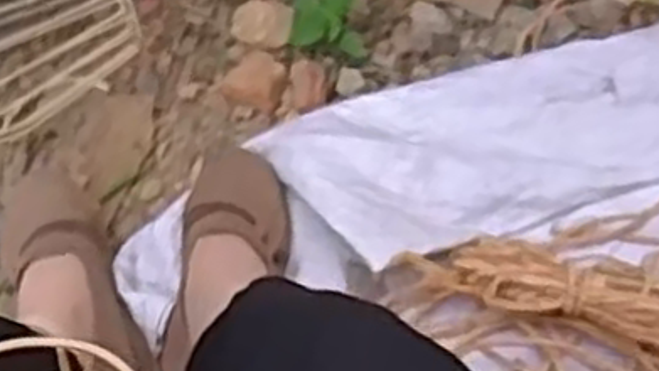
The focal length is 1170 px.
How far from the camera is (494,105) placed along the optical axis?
3.477 ft

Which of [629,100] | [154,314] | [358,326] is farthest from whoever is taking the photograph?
[629,100]

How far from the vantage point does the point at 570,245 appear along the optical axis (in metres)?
1.021

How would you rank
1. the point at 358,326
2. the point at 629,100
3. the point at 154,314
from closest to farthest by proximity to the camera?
the point at 358,326 < the point at 154,314 < the point at 629,100

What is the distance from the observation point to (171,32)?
1131mm

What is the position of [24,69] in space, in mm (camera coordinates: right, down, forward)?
(-291, -110, 1087)

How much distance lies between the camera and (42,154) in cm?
104.3

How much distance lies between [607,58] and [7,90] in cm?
55.6

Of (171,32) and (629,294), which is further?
(171,32)

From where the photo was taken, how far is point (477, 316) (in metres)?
0.970

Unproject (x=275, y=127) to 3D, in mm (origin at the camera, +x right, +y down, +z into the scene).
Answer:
(-49, -52, 1043)

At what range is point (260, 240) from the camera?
3.116 ft

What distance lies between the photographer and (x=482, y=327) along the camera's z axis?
3.157 ft

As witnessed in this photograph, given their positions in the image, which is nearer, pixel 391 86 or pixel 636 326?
pixel 636 326

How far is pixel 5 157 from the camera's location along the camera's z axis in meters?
1.047

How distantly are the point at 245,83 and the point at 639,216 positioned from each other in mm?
362

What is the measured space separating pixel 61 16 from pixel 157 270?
28.1 centimetres

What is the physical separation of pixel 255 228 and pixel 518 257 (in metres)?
0.211

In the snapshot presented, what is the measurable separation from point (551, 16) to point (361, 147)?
25.5cm

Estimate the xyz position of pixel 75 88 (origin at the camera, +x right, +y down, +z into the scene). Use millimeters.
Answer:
(-237, -90, 1069)

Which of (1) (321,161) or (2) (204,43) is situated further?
(2) (204,43)

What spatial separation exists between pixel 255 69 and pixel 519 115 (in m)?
0.239

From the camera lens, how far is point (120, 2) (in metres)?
1.071
